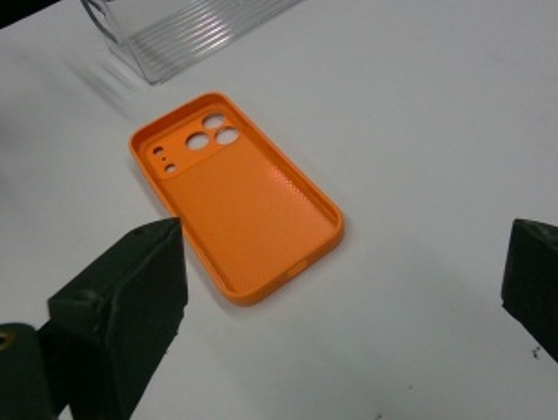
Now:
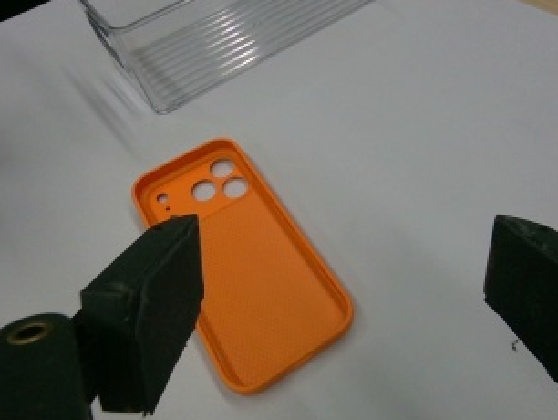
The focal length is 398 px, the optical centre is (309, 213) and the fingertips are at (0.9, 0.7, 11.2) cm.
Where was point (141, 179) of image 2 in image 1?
[136, 134]
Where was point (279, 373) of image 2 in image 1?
[274, 279]
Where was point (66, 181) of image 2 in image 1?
[67, 148]
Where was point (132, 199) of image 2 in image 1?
[130, 153]
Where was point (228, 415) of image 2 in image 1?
[227, 326]
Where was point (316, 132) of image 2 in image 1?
[302, 84]
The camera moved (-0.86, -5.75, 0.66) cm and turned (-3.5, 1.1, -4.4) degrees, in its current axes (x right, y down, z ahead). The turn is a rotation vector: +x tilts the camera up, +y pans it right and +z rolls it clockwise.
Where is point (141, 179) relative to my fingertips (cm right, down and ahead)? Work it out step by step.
Match in image 1: (136, 134)
Lens distortion: small
Corrected for the turn = (136, 134) rotated by (3.5, -1.1, 4.4) degrees = (132, 94)
Shift in y = 94 - 179 = -85 px
Pixels from centre = 94 - 213 = -119 px
Depth = (focal length * move down - pixels from centre * move ahead) / shift = (398 * (-5.75) - (-119) * 0.66) / (-85) = (-2288.5 - (-78.54)) / (-85) = -2209.96 / (-85) = 26.0 cm
Right of the camera = (x - centre x) * depth / focal length = (141 - 309) * 26.0 / 398 = -11.0 cm
Down from the camera = (y - centre y) * depth / focal length = (179 - 213) * 26.0 / 398 = -2.2 cm
Offset = (right, down, depth) - fingertips = (-11.0, -2.2, 26.0) - (0.9, 0.7, 11.2) = (-11.9, -2.9, 14.8) cm
Would the fingertips close on that exact spot? no
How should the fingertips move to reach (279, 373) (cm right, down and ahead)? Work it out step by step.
Match in image 1: (274, 279)
Lens distortion: small
Corrected for the turn = (274, 279) rotated by (3.5, -1.1, 4.4) degrees = (263, 251)
Shift in y = 251 - 373 = -122 px
Pixels from centre = 251 - 213 = 38 px
Depth = (focal length * move down - pixels from centre * move ahead) / shift = (398 * (-5.75) - 38 * 0.66) / (-122) = (-2288.5 - 25.08) / (-122) = -2313.58 / (-122) = 19.0 cm
Right of the camera = (x - centre x) * depth / focal length = (279 - 309) * 19.0 / 398 = -1.4 cm
Down from the camera = (y - centre y) * depth / focal length = (373 - 213) * 19.0 / 398 = 7.6 cm
Offset = (right, down, depth) - fingertips = (-1.4, 7.6, 19.0) - (0.9, 0.7, 11.2) = (-2.3, 6.9, 7.8) cm
Would the fingertips close on that exact spot? no
